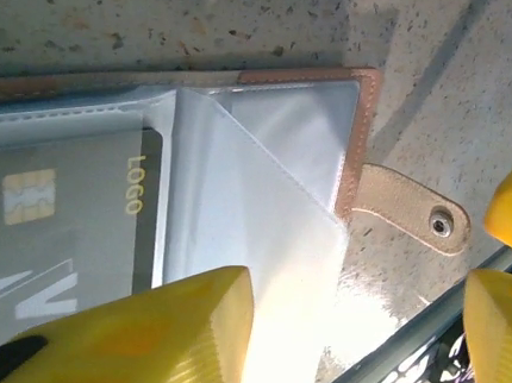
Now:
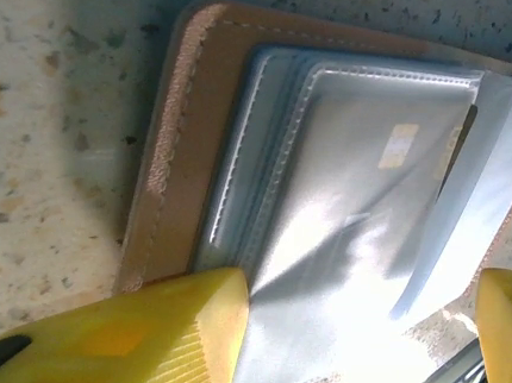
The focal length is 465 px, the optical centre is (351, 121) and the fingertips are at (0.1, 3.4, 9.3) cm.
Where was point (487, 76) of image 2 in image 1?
[183, 92]
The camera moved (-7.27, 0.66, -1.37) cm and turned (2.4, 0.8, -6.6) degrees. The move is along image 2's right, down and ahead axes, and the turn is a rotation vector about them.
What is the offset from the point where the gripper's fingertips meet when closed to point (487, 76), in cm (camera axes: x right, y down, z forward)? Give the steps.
Match in image 1: (183, 92)
Lens distortion: small
Without the rotation = (183, 92) rotated by (-2.4, -0.8, 6.6) degrees = (179, 92)
Disparity in x = 179 - 487 = -308 px
Pixels from centre = 179 - 351 = -172 px
Depth = (focal length · move right - pixels from centre · move ahead) / disparity = (465 · (-7.27) - (-172) · (-1.37)) / (-308) = (-3380.55 - 235.64) / (-308) = -3616.19 / (-308) = 11.7 cm
Right of the camera = (x - centre x) · depth / focal length = (487 - 351) · 11.7 / 465 = 3.4 cm
Down from the camera = (y - centre y) · depth / focal length = (76 - 121) · 11.7 / 465 = -1.1 cm
From the fingertips = (right, down, depth) - fingertips = (3.4, -1.1, 11.7) - (0.1, 3.4, 9.3) = (3.3, -4.5, 2.4) cm
Between the fingers? no
